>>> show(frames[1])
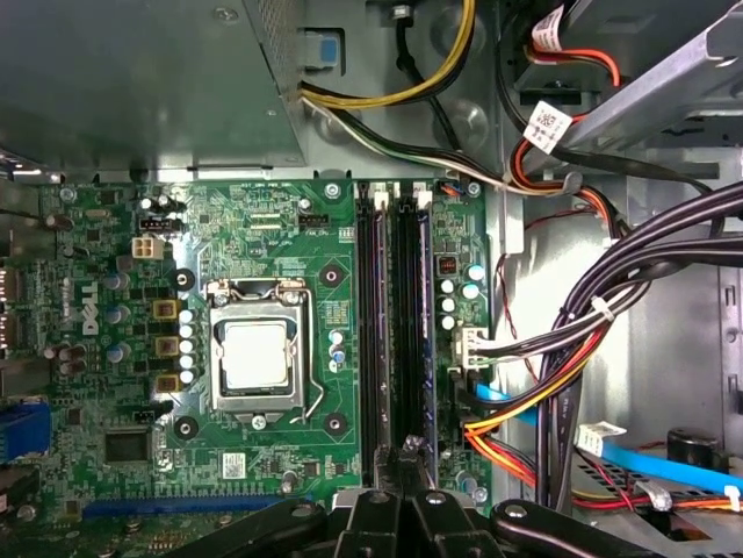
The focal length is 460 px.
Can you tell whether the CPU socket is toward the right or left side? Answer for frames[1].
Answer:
left
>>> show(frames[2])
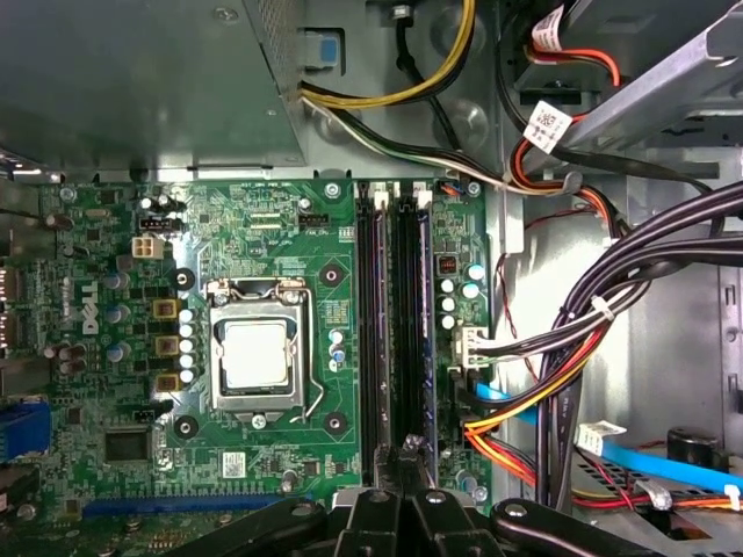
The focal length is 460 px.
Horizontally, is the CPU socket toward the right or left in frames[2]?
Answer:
left
